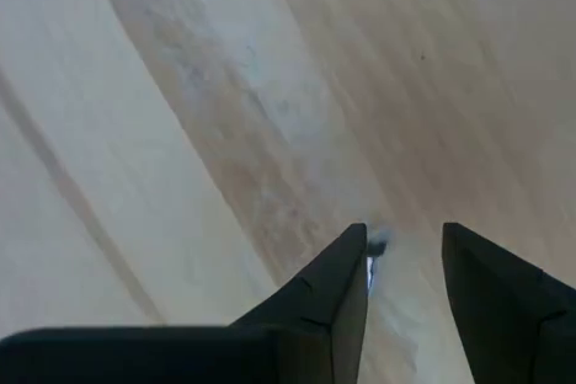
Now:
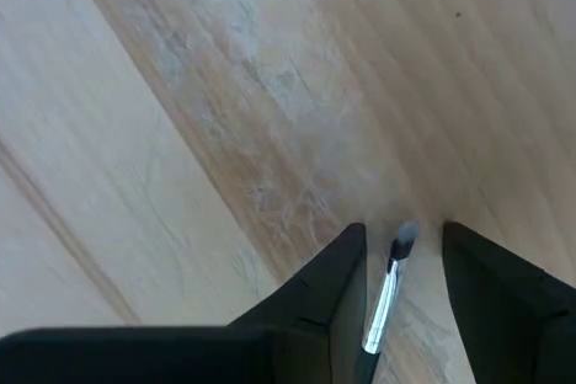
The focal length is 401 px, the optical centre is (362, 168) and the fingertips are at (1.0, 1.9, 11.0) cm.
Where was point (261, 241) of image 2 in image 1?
[259, 242]
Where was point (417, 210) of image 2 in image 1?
[388, 215]
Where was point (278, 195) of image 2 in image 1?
[274, 202]
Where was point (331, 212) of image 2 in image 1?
[317, 215]
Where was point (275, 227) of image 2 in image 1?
[270, 229]
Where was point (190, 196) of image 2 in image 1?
[204, 200]
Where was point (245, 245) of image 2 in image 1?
[245, 245]
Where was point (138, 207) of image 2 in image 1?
[158, 210]
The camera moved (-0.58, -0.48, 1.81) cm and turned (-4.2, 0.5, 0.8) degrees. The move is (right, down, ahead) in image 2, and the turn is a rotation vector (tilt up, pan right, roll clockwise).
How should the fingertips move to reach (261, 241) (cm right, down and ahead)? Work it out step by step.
Match in image 1: (259, 242)
Lens distortion: small
With the camera's turn undone = (259, 242) rotated by (4.2, -0.5, -0.8) degrees = (257, 214)
Shift in y = 214 - 241 = -27 px
Pixels from centre = 214 - 168 = 46 px
Depth = (focal length * move down - pixels from centre * move ahead) / shift = (401 * (-0.48) - 46 * 1.81) / (-27) = (-192.48 - 83.26) / (-27) = -275.74 / (-27) = 10.2 cm
Right of the camera = (x - centre x) * depth / focal length = (261 - 362) * 10.2 / 401 = -2.6 cm
Down from the camera = (y - centre y) * depth / focal length = (241 - 168) * 10.2 / 401 = 1.9 cm
From the fingertips = (right, down, depth) - fingertips = (-2.6, 1.9, 10.2) - (1.0, 1.9, 11.0) = (-3.6, 0.0, -0.8) cm
If I closed now, would that point be between the fingertips? maybe
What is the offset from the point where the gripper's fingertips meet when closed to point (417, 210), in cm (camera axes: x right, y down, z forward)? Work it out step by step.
Match in image 1: (388, 215)
Lens distortion: small
With the camera's turn undone = (388, 215) rotated by (4.2, -0.5, -0.8) degrees = (385, 185)
Shift in x = 385 - 417 = -32 px
Pixels from centre = 385 - 362 = 23 px
Depth = (focal length * move right - pixels from centre * move ahead) / shift = (401 * (-0.58) - 23 * 1.81) / (-32) = (-232.58 - 41.63) / (-32) = -274.21 / (-32) = 8.6 cm
Right of the camera = (x - centre x) * depth / focal length = (417 - 362) * 8.6 / 401 = 1.2 cm
Down from the camera = (y - centre y) * depth / focal length = (210 - 168) * 8.6 / 401 = 0.9 cm
From the fingertips = (right, down, depth) - fingertips = (1.2, 0.9, 8.6) - (1.0, 1.9, 11.0) = (0.2, -1.0, -2.4) cm
If I closed now, would that point be between the fingertips? maybe
